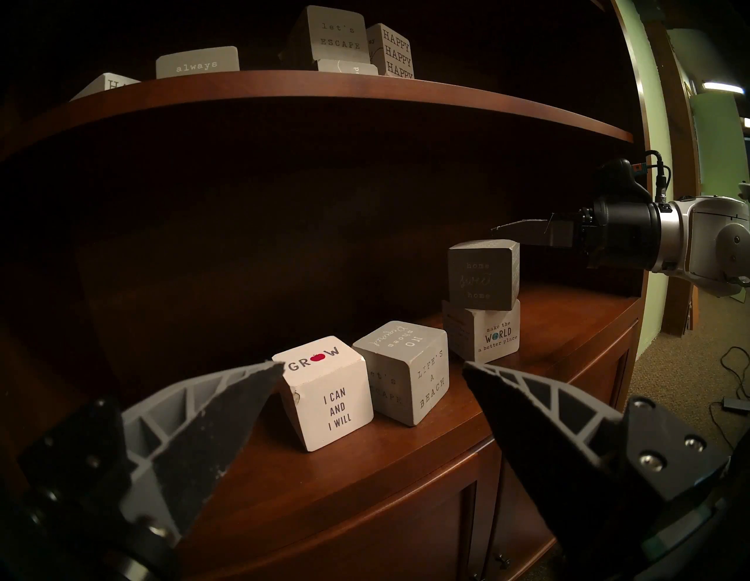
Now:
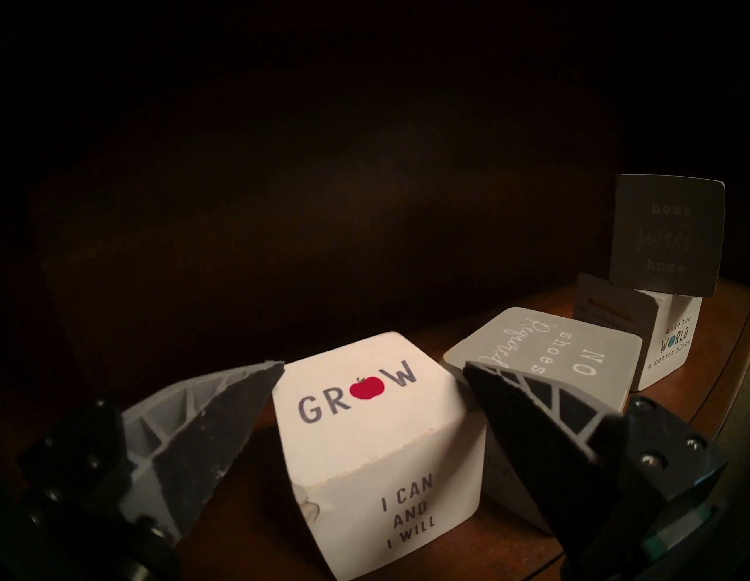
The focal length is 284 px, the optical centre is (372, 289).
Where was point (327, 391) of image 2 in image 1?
[300, 360]
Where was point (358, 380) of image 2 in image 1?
[313, 355]
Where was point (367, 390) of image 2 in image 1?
[317, 358]
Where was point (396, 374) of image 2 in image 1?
[331, 351]
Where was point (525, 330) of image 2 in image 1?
[393, 331]
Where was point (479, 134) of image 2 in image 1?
[392, 209]
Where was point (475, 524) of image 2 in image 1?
[373, 424]
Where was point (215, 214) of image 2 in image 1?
[220, 270]
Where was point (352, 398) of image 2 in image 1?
[311, 361]
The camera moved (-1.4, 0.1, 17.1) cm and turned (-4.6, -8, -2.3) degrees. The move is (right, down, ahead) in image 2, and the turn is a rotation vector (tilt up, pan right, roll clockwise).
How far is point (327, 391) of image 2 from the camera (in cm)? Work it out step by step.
Match in image 1: (300, 360)
Lens distortion: small
With the camera's turn undone = (300, 360) rotated by (4.6, 8, 2.3) degrees = (340, 333)
Parallax in y = 333 - 391 = -58 px
Pixels from centre = 333 - 289 = 44 px
Depth = (focal length * move down - pixels from centre * move ahead) / parallax = (284 * 0.1 - 44 * 17.1) / (-58) = (28.4 - 752.4) / (-58) = -724 / (-58) = 12.5 cm
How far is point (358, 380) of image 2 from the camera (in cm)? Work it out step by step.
Match in image 1: (313, 355)
Lens distortion: small
With the camera's turn undone = (313, 355) rotated by (4.6, 8, 2.3) degrees = (352, 329)
Parallax in y = 329 - 380 = -51 px
Pixels from centre = 329 - 289 = 40 px
Depth = (focal length * move down - pixels from centre * move ahead) / parallax = (284 * 0.1 - 40 * 17.1) / (-51) = (28.4 - 684) / (-51) = -655.6 / (-51) = 12.9 cm
